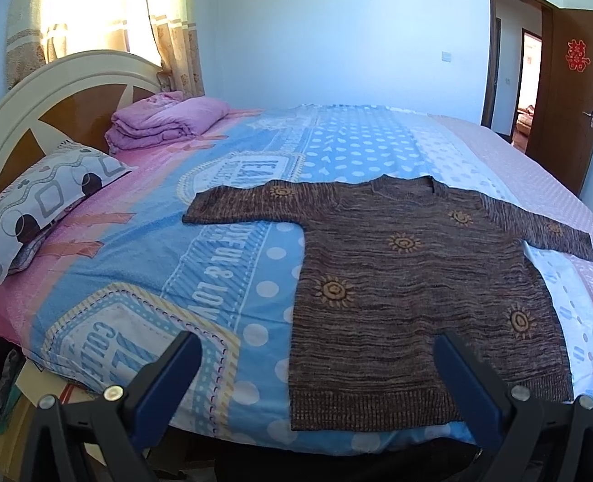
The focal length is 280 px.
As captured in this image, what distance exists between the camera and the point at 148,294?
348 millimetres

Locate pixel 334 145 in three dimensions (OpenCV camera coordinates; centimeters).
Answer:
(11.4, -29.7, 82.6)

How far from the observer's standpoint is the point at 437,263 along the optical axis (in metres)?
0.364

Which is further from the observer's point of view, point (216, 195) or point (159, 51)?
point (159, 51)

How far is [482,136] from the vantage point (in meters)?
1.030

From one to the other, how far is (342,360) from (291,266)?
0.517 feet

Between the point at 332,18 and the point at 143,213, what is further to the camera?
the point at 332,18

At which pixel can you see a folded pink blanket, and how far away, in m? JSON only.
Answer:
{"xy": [164, 123], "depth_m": 0.993}

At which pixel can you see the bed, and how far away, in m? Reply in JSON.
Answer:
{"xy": [150, 262], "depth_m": 0.404}

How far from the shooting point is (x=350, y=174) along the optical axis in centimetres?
64.5

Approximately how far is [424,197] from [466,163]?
1.120 ft

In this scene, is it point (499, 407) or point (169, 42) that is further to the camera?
point (169, 42)

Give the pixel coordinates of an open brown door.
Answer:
(569, 93)

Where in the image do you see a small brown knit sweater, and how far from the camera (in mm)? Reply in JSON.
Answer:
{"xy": [414, 290], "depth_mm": 332}

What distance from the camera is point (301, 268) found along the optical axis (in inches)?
15.04

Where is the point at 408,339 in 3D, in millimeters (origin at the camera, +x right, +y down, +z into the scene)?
(125, 110, 280)

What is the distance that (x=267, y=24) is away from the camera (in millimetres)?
1802

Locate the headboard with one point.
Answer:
(32, 116)

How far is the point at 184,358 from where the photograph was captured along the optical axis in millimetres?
89

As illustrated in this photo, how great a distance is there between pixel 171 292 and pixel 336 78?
2.254 meters

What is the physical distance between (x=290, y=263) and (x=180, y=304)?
16.3 cm

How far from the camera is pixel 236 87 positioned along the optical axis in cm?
215.0

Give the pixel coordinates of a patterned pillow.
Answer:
(41, 203)
